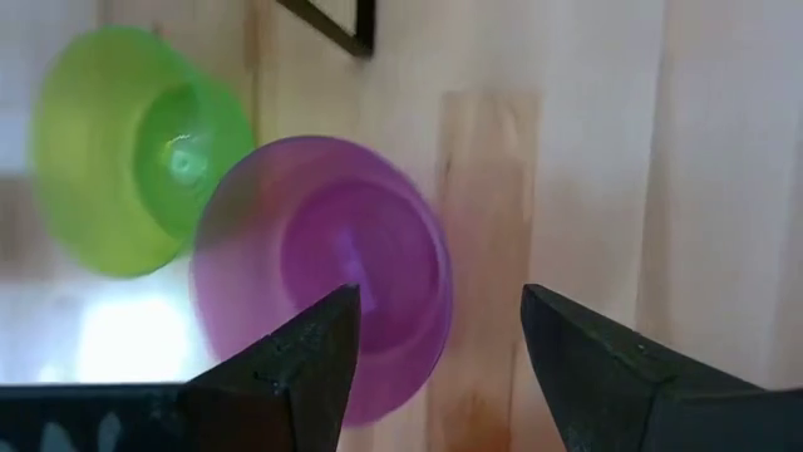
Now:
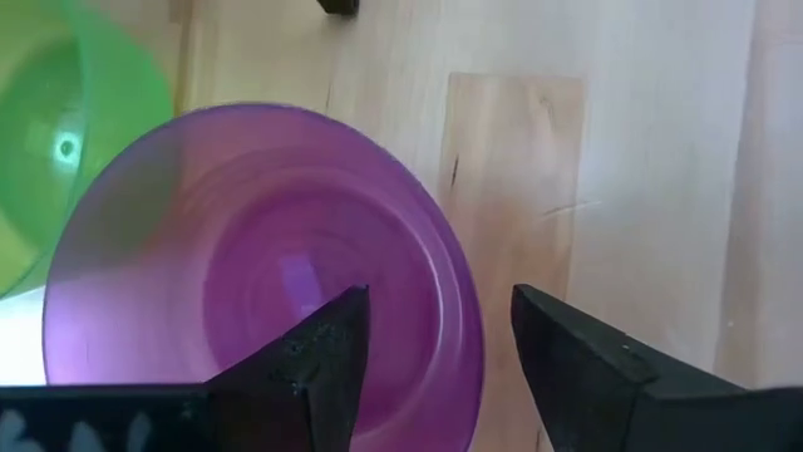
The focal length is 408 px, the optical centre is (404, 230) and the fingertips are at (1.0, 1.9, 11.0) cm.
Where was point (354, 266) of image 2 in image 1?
[380, 238]
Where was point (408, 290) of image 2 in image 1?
[416, 253]
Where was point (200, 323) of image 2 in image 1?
[281, 279]
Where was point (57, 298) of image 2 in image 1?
[197, 263]
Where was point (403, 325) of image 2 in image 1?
[415, 276]
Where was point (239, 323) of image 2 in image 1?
[306, 278]
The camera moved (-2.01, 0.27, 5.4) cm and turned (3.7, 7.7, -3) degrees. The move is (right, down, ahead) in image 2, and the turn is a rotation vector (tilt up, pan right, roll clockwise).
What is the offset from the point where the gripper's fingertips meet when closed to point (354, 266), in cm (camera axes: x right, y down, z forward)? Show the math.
Match in image 1: (380, 238)
Lens distortion: small
Corrected for the turn = (380, 238) rotated by (-3.7, -7.7, 3) degrees = (323, 262)
Disparity in x = 323 − 354 = -31 px
Pixels from centre = 323 − 404 = -81 px
Depth = (focal length × move right − pixels from centre × move ahead) ÷ disparity = (408 × (-2.01) − (-81) × 5.4) ÷ (-31) = (-820.08 − (-437.4)) ÷ (-31) = -382.68 ÷ (-31) = 12.3 cm
Right of the camera = (x − centre x) × depth ÷ focal length = (354 − 404) × 12.3 ÷ 408 = -1.5 cm
Down from the camera = (y − centre y) × depth ÷ focal length = (266 − 230) × 12.3 ÷ 408 = 1.1 cm
Offset = (right, down, depth) − fingertips = (-1.5, 1.1, 12.3) − (1.0, 1.9, 11.0) = (-2.5, -0.8, 1.3) cm
If I closed now, would that point be between the fingertips? no
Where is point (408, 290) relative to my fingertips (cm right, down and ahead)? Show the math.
Match in image 1: (416, 253)
Lens distortion: small
Corrected for the turn = (416, 253) rotated by (-3.7, -7.7, 3) degrees = (359, 279)
Disparity in x = 359 − 408 = -49 px
Pixels from centre = 359 − 404 = -45 px
Depth = (focal length × move right − pixels from centre × move ahead) ÷ disparity = (408 × (-2.01) − (-45) × 5.4) ÷ (-49) = (-820.08 − (-243)) ÷ (-49) = -577.08 ÷ (-49) = 11.8 cm
Right of the camera = (x − centre x) × depth ÷ focal length = (408 − 404) × 11.8 ÷ 408 = 0.1 cm
Down from the camera = (y − centre y) × depth ÷ focal length = (290 − 230) × 11.8 ÷ 408 = 1.7 cm
Offset = (right, down, depth) − fingertips = (0.1, 1.7, 11.8) − (1.0, 1.9, 11.0) = (-0.9, -0.2, 0.8) cm
If I closed now, would that point be between the fingertips? maybe
